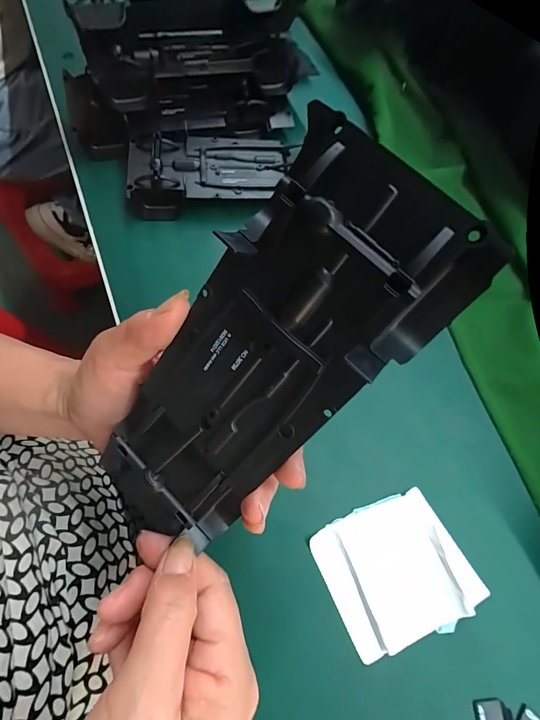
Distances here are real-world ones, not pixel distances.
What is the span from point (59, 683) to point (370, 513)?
212 millimetres

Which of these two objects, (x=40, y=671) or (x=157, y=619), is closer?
(x=157, y=619)

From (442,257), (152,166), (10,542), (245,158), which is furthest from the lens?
(245,158)

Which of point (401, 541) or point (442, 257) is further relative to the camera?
point (401, 541)

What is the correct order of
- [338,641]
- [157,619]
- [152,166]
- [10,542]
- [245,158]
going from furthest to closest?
[245,158] → [152,166] → [10,542] → [338,641] → [157,619]

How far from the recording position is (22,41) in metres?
0.570

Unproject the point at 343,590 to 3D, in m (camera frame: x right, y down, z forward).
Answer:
(0.042, 0.133, 0.198)

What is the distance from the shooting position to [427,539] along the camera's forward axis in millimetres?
209

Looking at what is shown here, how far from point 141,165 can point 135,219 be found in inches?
1.66

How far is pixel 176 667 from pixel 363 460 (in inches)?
5.37

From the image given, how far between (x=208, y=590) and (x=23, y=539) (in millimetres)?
149

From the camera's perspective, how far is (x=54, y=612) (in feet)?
0.724

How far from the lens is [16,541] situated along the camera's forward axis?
0.718 ft

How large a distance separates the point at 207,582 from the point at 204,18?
419 millimetres

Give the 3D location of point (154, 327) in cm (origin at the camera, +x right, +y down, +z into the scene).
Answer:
(-4.4, -1.2, 13.1)

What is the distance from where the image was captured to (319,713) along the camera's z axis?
17.9 centimetres

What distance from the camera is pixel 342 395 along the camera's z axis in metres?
0.117

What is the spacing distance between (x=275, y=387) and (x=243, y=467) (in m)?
0.040

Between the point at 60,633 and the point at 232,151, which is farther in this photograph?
the point at 232,151

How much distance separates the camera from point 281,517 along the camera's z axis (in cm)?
20.9

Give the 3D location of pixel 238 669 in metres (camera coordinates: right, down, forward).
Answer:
(-0.013, 0.126, 0.140)

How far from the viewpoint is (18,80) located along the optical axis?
1.943 feet

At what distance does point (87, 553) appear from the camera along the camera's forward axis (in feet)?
0.807
